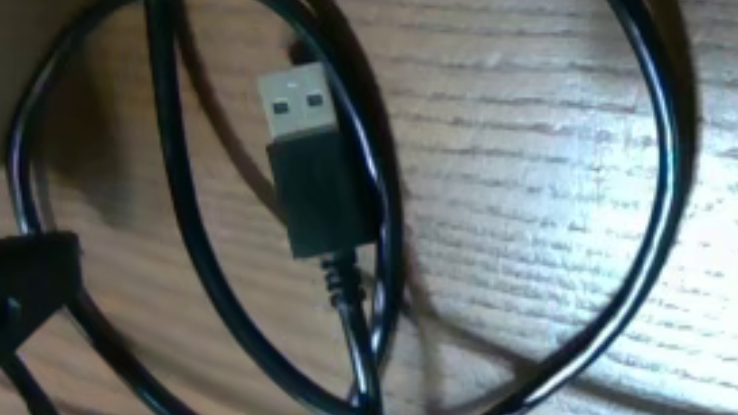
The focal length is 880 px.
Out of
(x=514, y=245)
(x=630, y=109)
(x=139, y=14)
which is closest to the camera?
(x=630, y=109)

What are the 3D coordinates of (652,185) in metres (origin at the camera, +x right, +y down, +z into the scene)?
(0.044, -0.003, 0.132)

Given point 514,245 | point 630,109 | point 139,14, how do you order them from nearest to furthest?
point 630,109, point 514,245, point 139,14

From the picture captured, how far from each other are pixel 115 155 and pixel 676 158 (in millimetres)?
122

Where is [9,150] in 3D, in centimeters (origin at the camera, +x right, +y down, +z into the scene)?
(-7.6, -1.3, 20.9)

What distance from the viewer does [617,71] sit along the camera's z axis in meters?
0.128

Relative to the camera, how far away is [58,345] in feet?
0.790

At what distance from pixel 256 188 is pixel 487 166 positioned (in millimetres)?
52

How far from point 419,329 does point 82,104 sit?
0.086 m

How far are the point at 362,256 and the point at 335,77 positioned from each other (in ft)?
0.117

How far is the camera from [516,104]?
140 mm

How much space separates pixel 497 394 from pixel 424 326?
0.75 inches

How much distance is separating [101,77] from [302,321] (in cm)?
6.4

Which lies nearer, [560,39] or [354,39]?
[560,39]

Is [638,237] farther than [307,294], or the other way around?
[307,294]

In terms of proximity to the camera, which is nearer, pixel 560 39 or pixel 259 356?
pixel 560 39

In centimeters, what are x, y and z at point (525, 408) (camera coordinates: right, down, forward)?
(2.9, 3.7, 16.1)

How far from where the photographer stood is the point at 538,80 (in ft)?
0.447

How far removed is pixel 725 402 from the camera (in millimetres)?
141

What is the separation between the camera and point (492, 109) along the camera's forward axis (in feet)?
0.470

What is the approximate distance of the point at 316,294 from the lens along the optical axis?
0.183 meters

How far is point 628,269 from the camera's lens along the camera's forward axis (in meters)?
0.141

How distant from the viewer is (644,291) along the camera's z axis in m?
0.139
